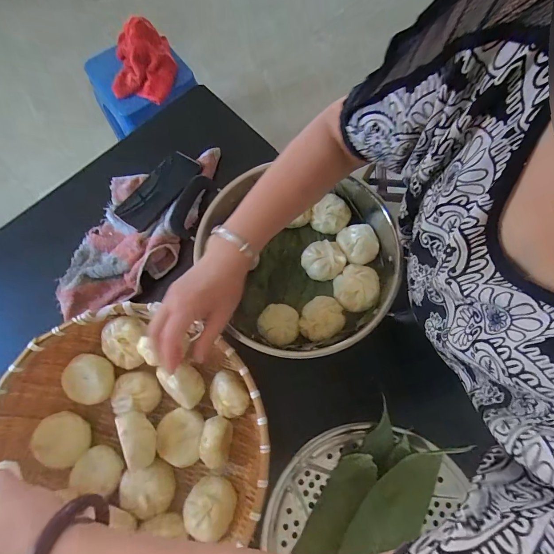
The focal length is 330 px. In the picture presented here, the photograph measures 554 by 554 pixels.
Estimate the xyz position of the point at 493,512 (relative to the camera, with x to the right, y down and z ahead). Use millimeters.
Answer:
(123, 133, 185)

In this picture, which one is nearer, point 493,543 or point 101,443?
point 493,543

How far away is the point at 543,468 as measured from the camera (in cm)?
17.4

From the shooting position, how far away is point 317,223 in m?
0.562

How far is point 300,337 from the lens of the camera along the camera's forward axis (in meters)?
0.518

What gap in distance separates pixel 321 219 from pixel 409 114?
0.915ft

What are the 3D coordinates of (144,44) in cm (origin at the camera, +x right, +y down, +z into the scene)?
(-41.1, -72.1, 102.7)

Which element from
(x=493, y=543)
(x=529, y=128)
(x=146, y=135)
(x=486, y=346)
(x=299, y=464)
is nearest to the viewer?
(x=493, y=543)

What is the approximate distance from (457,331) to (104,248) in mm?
556

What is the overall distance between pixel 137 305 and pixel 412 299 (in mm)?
368

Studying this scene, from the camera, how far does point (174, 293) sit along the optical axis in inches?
14.58

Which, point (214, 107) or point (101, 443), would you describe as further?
point (214, 107)

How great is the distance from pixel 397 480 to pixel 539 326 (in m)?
0.339

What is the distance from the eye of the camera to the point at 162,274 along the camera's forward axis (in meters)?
0.560

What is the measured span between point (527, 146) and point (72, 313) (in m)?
0.619

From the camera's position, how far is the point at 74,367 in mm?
468

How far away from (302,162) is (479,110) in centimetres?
20.1

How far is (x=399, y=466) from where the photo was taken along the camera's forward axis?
0.449 meters

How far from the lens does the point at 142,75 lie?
3.588 feet

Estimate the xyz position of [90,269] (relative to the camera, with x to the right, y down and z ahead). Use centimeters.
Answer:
(-30.6, -1.2, 54.7)

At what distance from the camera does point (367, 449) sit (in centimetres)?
48.8

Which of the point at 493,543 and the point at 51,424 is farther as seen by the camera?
the point at 51,424

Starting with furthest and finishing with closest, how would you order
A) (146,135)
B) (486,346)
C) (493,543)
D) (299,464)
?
1. (146,135)
2. (299,464)
3. (486,346)
4. (493,543)
